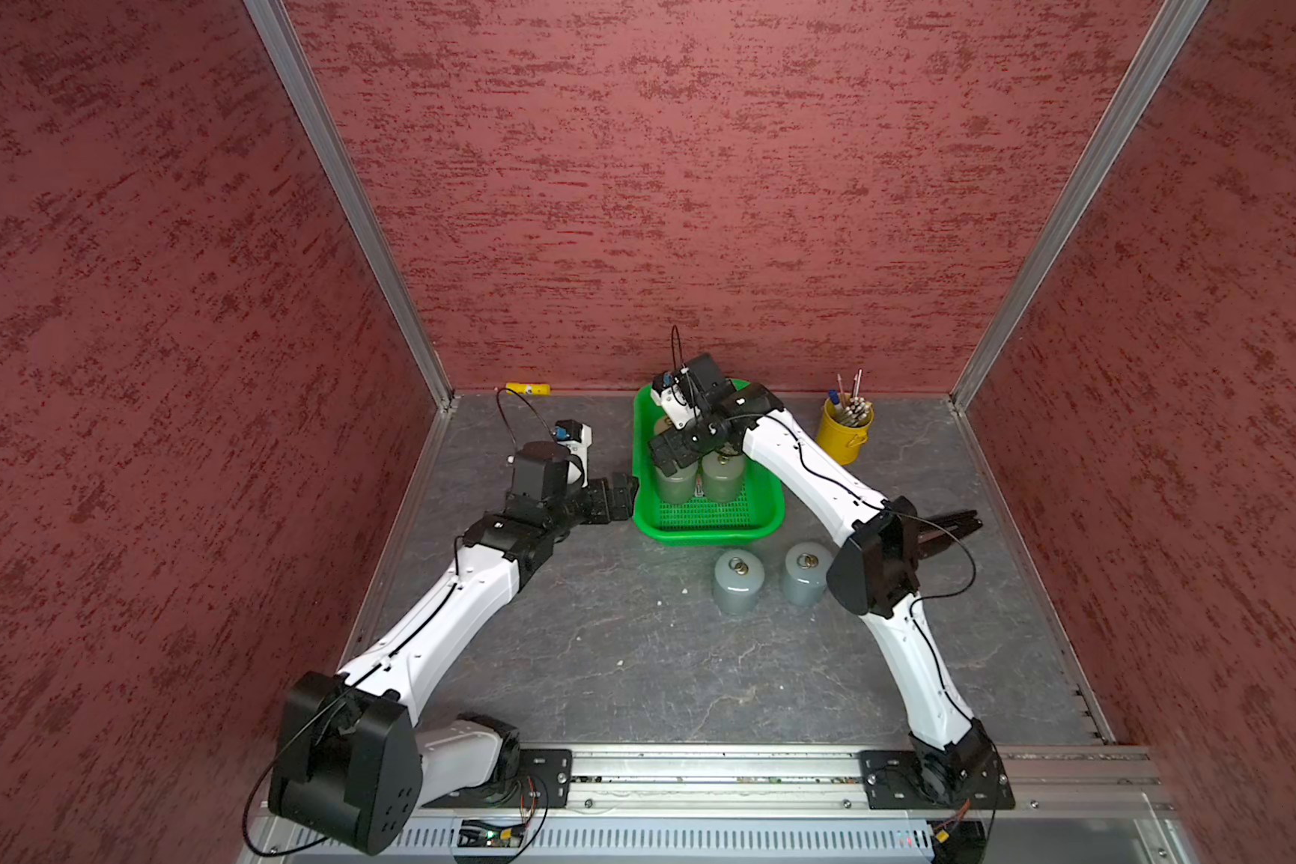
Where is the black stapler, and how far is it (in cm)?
(954, 525), 99.8 cm
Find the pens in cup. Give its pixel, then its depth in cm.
(853, 410), 97.7 cm
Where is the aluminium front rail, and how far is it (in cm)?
(651, 777), 76.8 cm
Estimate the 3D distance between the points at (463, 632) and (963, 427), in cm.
115.4
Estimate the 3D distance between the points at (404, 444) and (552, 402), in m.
0.313
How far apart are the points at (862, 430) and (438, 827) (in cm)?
92.2
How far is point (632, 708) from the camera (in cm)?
81.9
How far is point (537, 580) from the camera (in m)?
0.949
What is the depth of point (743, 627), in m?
0.898
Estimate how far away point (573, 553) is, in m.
0.980
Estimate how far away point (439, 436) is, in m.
1.195
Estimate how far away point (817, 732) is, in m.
0.801
